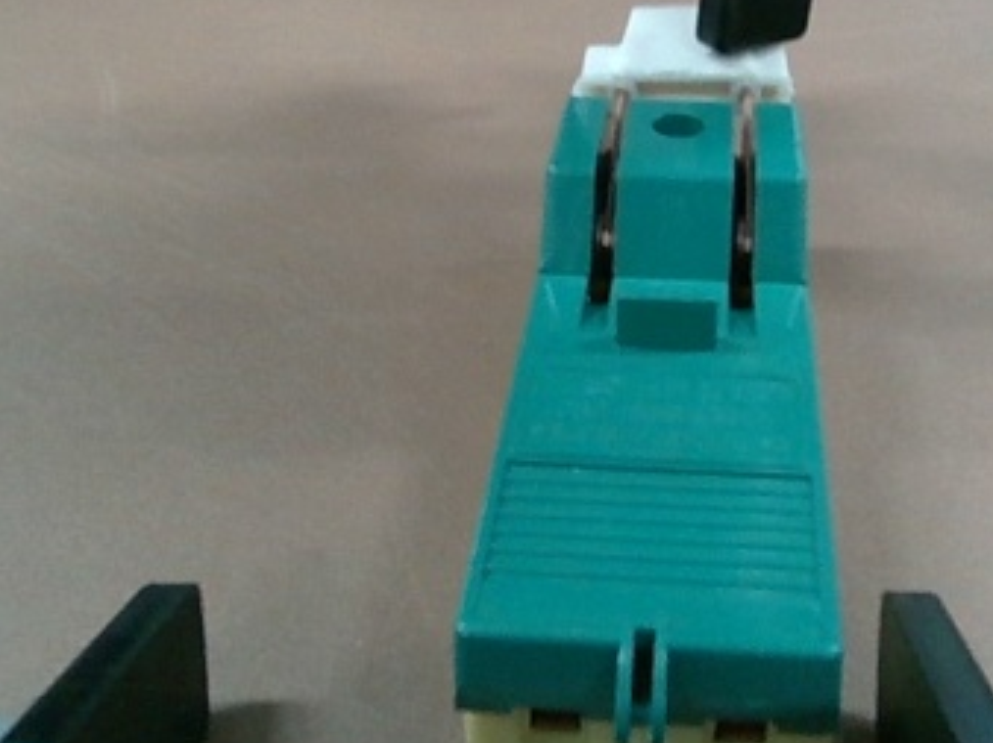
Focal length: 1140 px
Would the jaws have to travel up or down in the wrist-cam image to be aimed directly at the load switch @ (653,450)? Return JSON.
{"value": "up"}

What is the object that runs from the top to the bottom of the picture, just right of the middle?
It is an electrical knife switch with a green-blue cover.

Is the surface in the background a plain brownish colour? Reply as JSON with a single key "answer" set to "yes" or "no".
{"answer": "yes"}

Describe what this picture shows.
A teal and white knife switch lies on a plain brownish surface, with dark gripper fingers at the lower left and lower right and another dark piece at the top.

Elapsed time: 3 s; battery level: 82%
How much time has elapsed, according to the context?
The elapsed time is 3 s.

